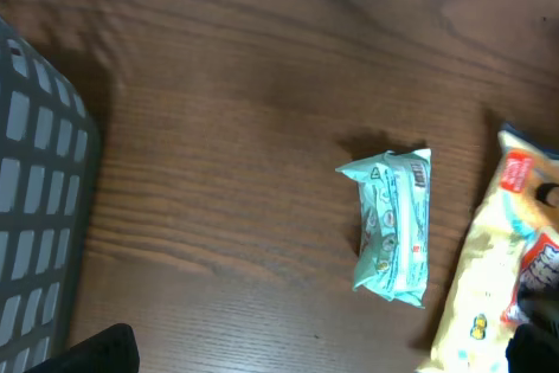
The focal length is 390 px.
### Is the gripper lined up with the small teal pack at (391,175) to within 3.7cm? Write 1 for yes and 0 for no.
0

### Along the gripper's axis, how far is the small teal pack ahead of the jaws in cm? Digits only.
19.3

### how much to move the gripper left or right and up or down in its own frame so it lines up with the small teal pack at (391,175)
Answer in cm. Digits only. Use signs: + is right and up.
5.3, -2.8

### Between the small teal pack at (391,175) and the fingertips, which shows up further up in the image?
the small teal pack at (391,175)

